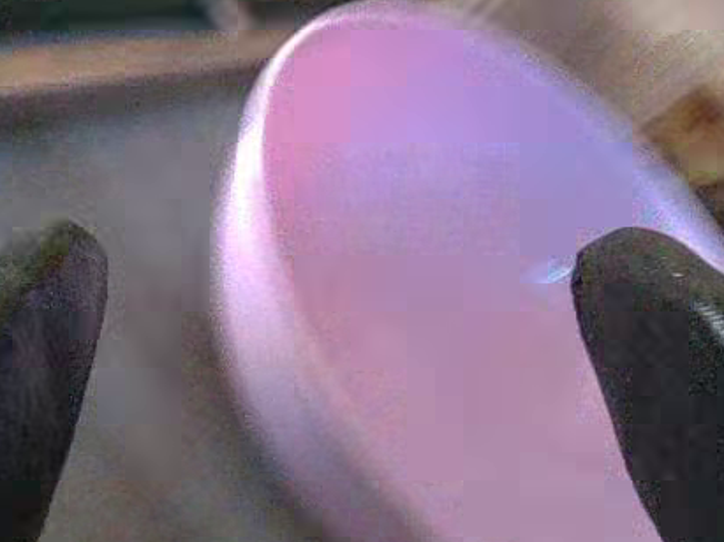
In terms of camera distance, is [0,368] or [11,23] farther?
[11,23]

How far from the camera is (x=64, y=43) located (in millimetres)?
177

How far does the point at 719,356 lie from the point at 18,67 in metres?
0.15

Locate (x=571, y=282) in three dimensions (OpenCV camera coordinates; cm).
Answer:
(3.0, 0.1, 10.6)

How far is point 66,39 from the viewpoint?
0.18 metres

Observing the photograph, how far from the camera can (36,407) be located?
0.238 feet

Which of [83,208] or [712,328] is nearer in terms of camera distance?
[712,328]

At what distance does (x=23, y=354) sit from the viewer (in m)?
0.07

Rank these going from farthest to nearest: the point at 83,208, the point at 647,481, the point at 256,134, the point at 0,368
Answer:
the point at 83,208 → the point at 256,134 → the point at 647,481 → the point at 0,368

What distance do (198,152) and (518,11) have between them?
11.1 cm

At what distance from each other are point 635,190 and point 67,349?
15.7 cm

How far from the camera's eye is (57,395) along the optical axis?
0.08 metres

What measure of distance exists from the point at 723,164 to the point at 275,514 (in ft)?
0.74

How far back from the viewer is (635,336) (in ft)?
0.29

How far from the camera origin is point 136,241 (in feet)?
0.52

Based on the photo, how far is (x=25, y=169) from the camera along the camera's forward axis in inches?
6.03

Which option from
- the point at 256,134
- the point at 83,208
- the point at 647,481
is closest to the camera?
the point at 647,481

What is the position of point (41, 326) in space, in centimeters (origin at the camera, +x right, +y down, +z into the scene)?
(-3.4, 0.6, 7.4)

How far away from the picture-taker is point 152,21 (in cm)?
19.9

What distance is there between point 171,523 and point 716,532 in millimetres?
93

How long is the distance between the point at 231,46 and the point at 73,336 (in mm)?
137

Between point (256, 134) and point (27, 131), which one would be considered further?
point (27, 131)

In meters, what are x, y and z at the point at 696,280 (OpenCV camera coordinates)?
(0.037, 0.001, 0.083)
